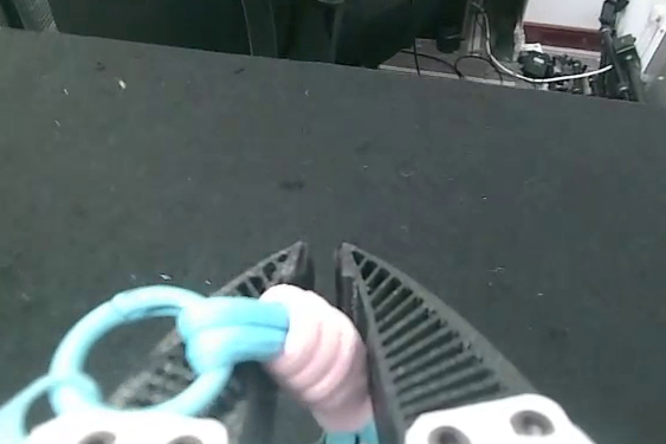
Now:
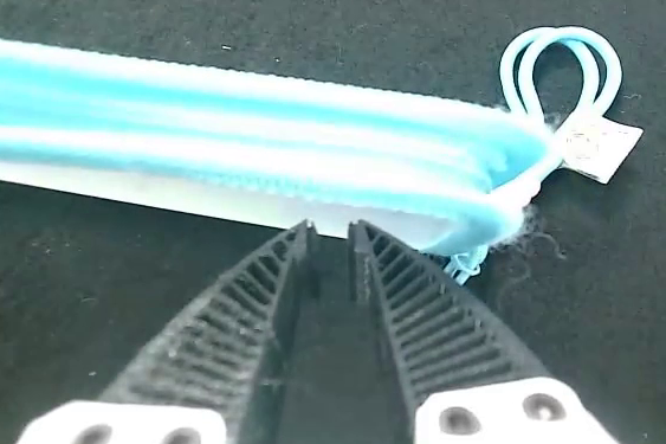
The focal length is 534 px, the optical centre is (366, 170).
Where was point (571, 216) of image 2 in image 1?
hidden
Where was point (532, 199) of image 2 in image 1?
hidden
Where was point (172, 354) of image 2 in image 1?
on the gripper
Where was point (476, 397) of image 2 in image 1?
on the gripper
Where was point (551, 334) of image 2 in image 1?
hidden
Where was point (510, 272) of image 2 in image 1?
hidden
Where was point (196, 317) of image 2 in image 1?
on the gripper
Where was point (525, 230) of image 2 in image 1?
hidden
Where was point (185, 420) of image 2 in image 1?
on the gripper
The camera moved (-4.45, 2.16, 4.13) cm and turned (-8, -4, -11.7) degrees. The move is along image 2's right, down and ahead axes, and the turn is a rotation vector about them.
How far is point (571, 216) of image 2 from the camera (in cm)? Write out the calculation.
In image 1: hidden, so can't triangulate
Depth by eye ~ 21.1 cm
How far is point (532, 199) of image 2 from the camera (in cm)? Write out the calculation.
In image 1: hidden, so can't triangulate
Depth by eye ~ 21.4 cm
